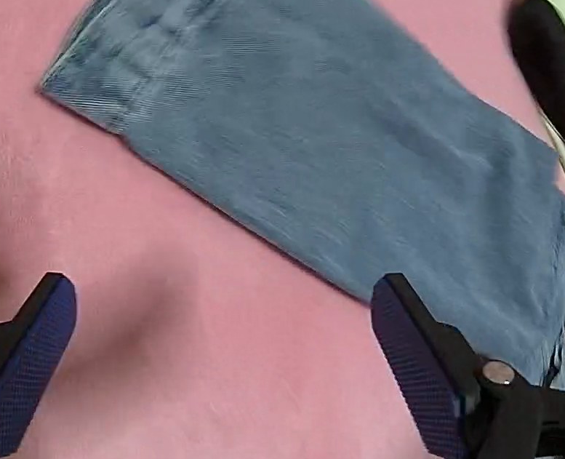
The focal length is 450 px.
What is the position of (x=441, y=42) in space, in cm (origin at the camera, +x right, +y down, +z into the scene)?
(13.0, -14.1, 31.6)

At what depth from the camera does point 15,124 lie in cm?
16.5

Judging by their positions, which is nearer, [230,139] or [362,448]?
[230,139]

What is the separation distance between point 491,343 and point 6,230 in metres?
0.341

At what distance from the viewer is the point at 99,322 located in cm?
18.6

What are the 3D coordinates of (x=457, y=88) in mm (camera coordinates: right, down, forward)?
(137, -102, 313)

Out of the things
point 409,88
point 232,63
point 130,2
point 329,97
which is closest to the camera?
point 130,2

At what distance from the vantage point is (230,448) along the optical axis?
0.219m

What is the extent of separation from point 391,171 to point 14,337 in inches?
9.21

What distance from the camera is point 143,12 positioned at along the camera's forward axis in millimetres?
193

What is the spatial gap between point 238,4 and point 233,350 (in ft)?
0.597

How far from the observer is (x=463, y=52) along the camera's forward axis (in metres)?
0.333

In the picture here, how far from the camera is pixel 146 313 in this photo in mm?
197

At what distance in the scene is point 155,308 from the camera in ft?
0.653

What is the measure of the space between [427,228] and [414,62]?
0.112 meters

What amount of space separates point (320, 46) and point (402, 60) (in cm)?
6.8

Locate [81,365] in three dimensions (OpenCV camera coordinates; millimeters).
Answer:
(-88, 64, 182)

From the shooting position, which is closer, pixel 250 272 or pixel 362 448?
pixel 250 272

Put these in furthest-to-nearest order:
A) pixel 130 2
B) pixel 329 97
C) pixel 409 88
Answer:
pixel 409 88 > pixel 329 97 > pixel 130 2

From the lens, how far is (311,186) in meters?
0.239

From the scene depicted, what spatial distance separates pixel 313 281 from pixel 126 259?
0.336 ft

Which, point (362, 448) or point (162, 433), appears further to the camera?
point (362, 448)

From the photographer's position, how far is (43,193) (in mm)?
173
